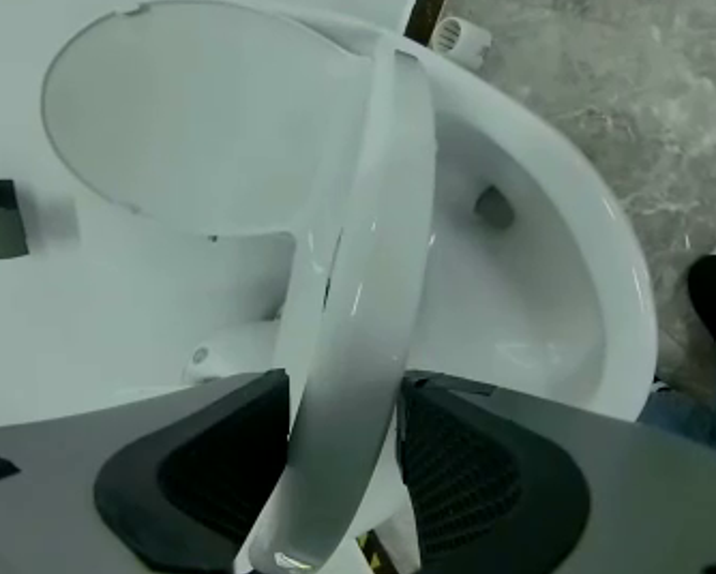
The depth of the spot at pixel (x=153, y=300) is ninety-six centimetres.
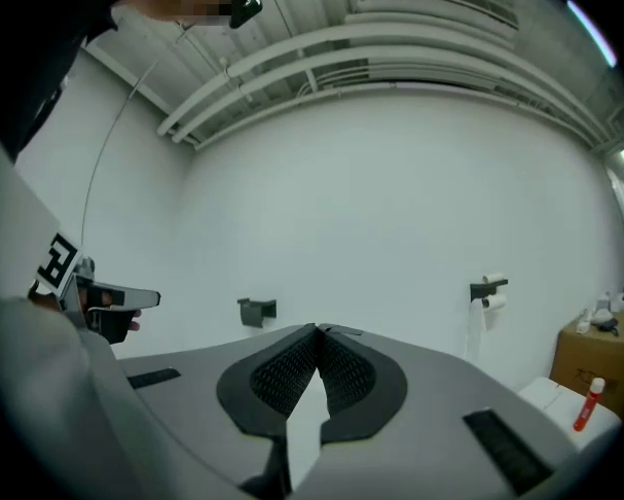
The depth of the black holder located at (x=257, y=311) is sixty-eight centimetres.
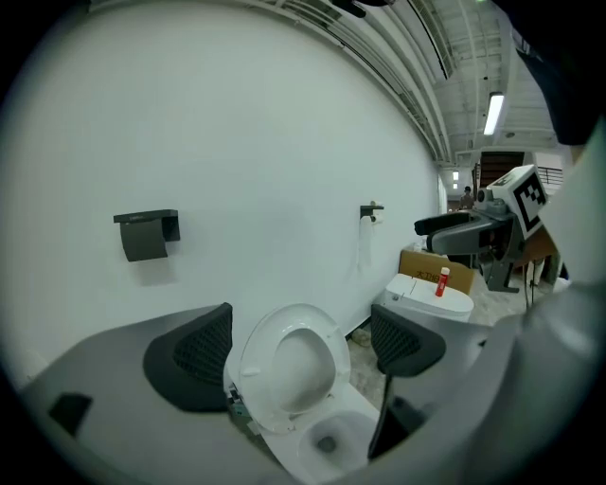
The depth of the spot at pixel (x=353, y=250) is ninety-one centimetres.
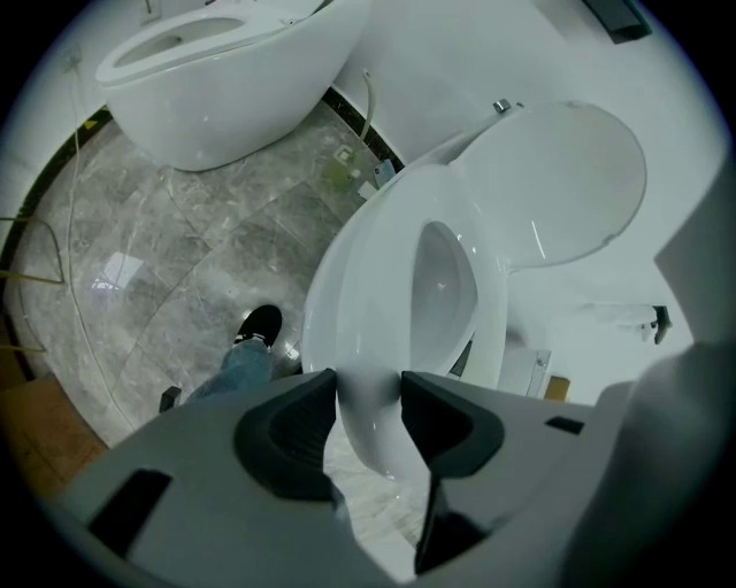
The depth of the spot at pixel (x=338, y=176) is fifty-eight centimetres.
